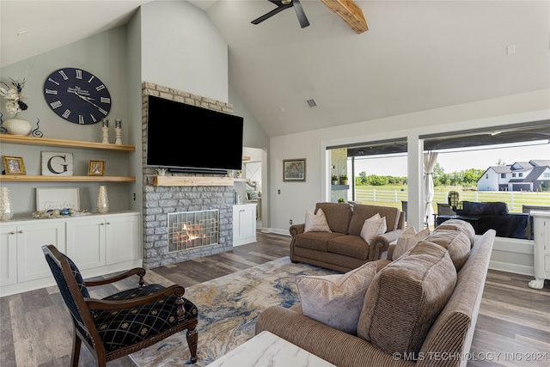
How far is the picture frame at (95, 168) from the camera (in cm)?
428.5
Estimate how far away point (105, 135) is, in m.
4.281
